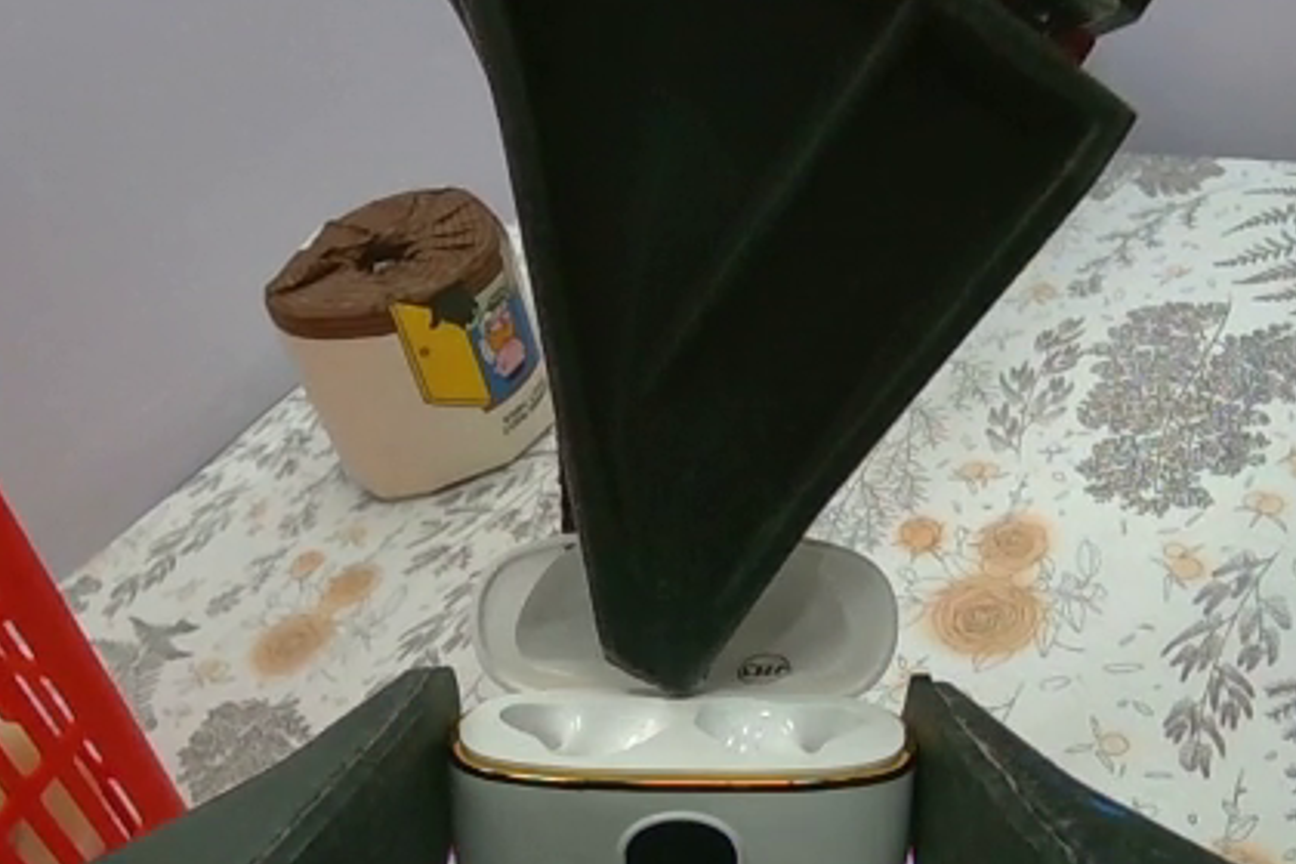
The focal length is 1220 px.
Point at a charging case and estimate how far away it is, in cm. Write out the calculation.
Position in the image: (683, 856)
Opposite edges: (454, 757), (911, 763)
Size in pixels = sqrt((911 - 454)^2 + (763 - 757)^2) = 457 px
Real size ≈ 5.0 cm
Distance from the camera = focal length * real size / size in pixels = 1220 * 5.0 / 457 = 13.3 cm
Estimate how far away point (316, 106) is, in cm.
74.7
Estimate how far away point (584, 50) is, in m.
0.12
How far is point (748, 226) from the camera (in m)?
0.13
